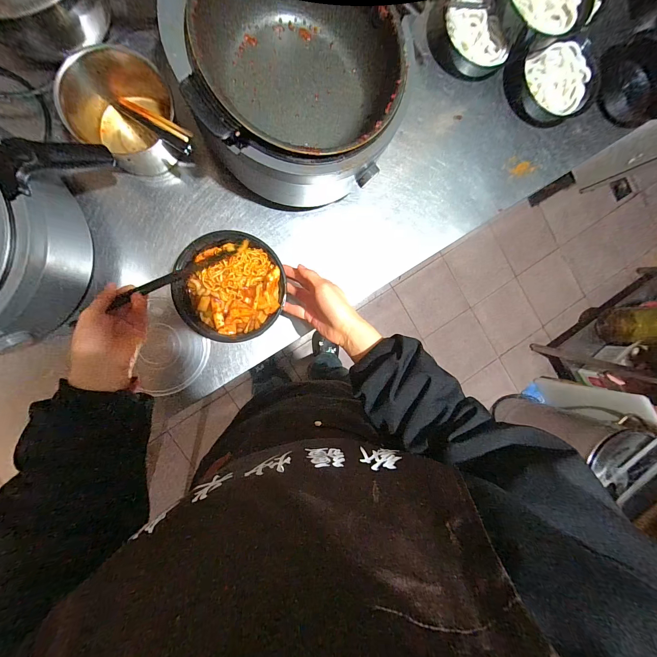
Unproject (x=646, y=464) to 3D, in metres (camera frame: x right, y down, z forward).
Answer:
(1.071, 0.459, 1.004)

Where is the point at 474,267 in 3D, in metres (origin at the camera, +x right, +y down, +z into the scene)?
(0.786, -0.330, 1.605)

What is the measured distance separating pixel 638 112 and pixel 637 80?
0.066 m

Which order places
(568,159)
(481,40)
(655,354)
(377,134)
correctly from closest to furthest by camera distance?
1. (377,134)
2. (481,40)
3. (568,159)
4. (655,354)

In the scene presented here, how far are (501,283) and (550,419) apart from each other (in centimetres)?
76.9

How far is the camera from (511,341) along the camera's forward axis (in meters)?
1.687

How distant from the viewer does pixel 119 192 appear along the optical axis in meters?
0.522

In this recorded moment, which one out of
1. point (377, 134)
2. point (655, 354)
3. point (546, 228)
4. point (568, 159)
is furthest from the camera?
point (546, 228)

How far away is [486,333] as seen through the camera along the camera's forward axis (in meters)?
1.654

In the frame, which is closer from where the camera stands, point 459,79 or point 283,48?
point 283,48

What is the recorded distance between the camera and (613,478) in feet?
3.407

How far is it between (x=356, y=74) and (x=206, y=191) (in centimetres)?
31.7

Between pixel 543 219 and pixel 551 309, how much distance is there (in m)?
0.521

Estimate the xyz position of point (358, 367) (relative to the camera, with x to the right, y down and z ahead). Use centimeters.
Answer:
(4.0, 5.3, 40.1)

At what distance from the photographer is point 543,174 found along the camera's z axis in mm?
656

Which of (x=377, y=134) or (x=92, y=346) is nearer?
(x=92, y=346)

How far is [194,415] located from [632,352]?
2.157 metres

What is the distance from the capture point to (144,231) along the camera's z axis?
535 mm

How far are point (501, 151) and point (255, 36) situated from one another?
51.8 cm

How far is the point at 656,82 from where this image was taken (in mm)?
649

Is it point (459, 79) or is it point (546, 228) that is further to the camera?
point (546, 228)

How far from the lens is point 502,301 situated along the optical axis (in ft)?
5.460

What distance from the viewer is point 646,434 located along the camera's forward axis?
1158mm
